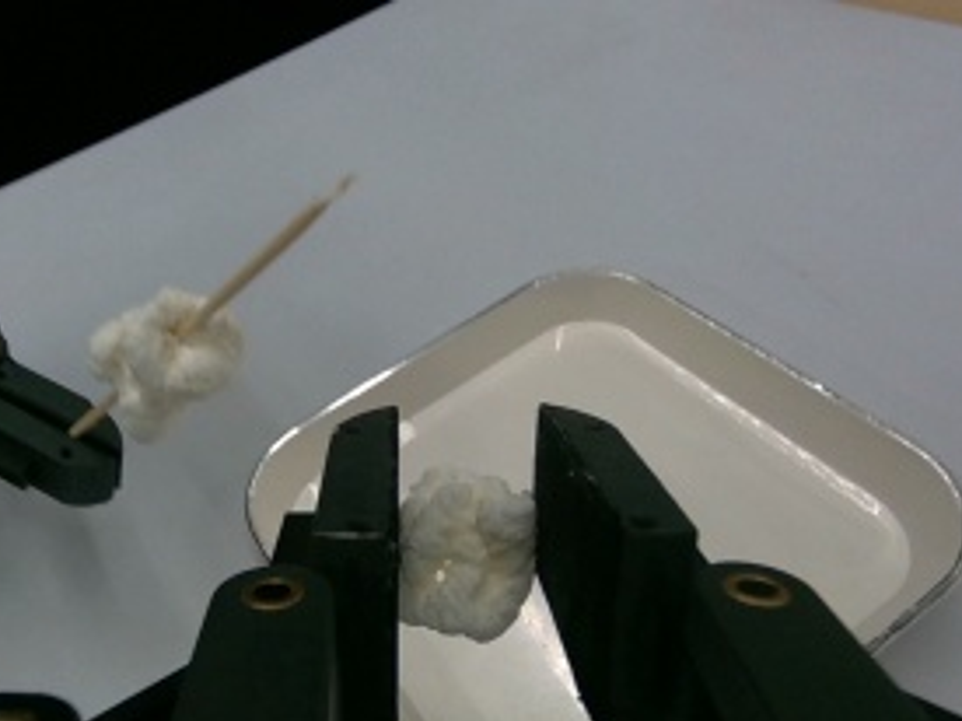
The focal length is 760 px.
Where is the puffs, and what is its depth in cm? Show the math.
Position in the image: (467, 554)
Edges: (463, 634), (471, 477)
Span in pixels = sqrt((471 - 463)^2 + (634 - 477)^2) = 157 px
True span ≈ 1.9 cm
Depth = focal length * true span / span in pixels = 760 * 1.9 / 157 = 9.2 cm
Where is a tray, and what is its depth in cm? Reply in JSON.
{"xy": [890, 460], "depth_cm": 19.1}
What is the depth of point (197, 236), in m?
0.38
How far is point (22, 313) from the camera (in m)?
0.37
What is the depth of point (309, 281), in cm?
32.9
